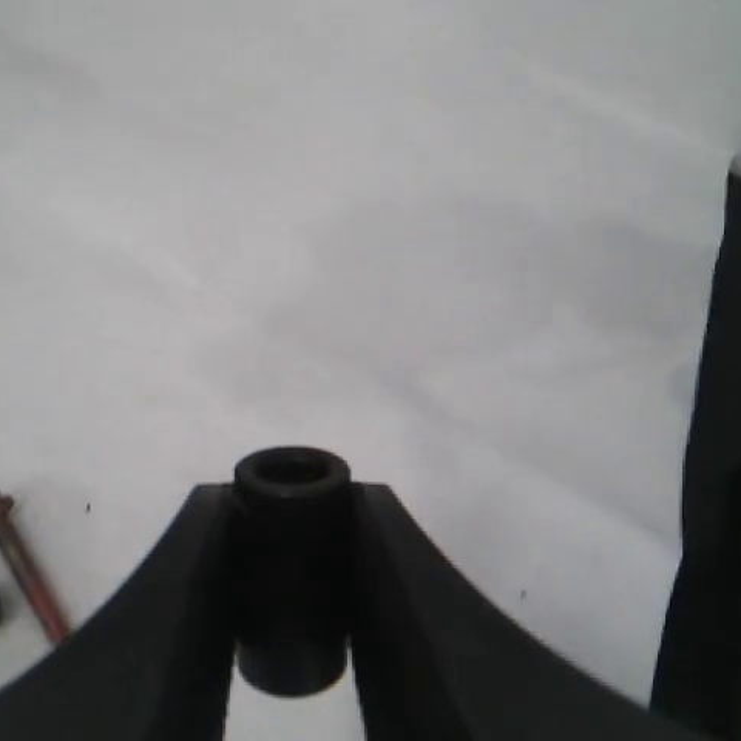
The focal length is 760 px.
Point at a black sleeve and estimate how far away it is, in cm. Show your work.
Pixel: (290, 596)
Endpoints: (291, 446), (299, 696)
Size in the image = √((299 - 291)² + (696 - 446)²) = 250 px
Real size ≈ 3.5 cm
Depth = focal length × real size / size in the image = 760 × 3.5 / 250 = 10.6 cm
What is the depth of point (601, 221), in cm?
51.4
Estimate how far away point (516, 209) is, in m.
0.51
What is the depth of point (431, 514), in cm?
37.4
